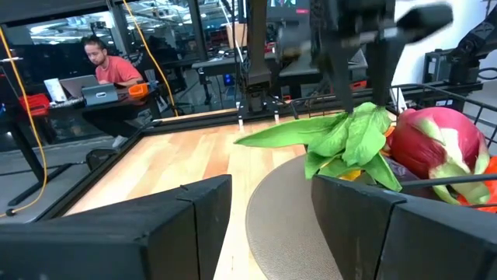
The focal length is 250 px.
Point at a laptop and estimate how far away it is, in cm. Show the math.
Location: (99, 94)
Edge pixels: (84, 97), (116, 91)
Apparent size = √((116 − 84)² + (97 − 91)²) = 33 px
Physical size ≈ 25.1 cm
Depth = focal length × physical size / apparent size = 250 × 25.1 / 33 = 190.2 cm
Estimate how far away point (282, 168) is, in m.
0.482
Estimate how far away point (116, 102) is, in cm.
186.9
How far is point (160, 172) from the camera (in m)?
0.543
